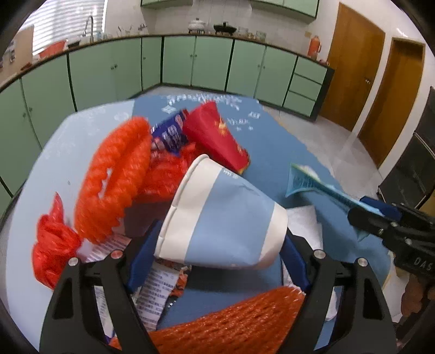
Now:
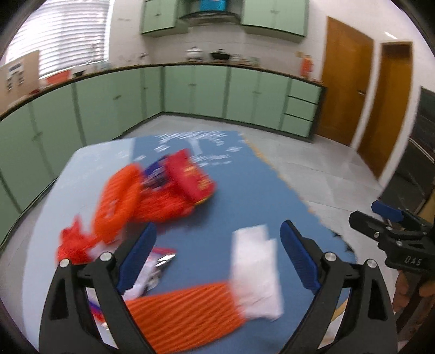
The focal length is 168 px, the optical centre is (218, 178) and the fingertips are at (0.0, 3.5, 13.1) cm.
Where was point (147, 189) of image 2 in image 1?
[159, 152]
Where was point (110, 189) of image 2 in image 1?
[107, 151]
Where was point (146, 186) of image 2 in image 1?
[156, 150]
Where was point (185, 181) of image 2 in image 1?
[219, 140]
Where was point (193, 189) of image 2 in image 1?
[230, 152]
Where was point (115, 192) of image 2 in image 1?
[114, 155]
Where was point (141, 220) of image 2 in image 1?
[151, 198]
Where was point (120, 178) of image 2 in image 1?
[122, 135]
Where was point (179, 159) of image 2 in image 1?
[209, 110]
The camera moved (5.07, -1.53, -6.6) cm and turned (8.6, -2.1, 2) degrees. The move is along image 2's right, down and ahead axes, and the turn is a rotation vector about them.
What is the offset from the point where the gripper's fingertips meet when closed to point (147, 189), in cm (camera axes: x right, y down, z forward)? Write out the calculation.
Match in image 1: (159, 152)
Lens distortion: too large to triangulate
Estimated depth ≈ 23.4 cm
Right of the camera ≈ -10.7 cm
Down from the camera ≈ 1.6 cm
From the fingertips = (right, down, depth) - fingertips = (-10.7, 1.6, 23.4) - (0.0, 3.5, 13.1) = (-10.7, -1.9, 10.3) cm
Would closing now pinch that exact spot? no
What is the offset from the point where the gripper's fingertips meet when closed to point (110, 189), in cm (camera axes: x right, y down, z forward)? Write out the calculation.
Match in image 1: (107, 151)
Lens distortion: too large to triangulate
Estimated depth ≈ 16.6 cm
Right of the camera ≈ -12.8 cm
Down from the camera ≈ 1.3 cm
From the fingertips = (right, down, depth) - fingertips = (-12.8, 1.3, 16.6) - (0.0, 3.5, 13.1) = (-12.8, -2.2, 3.5) cm
Would closing now pinch that exact spot? no
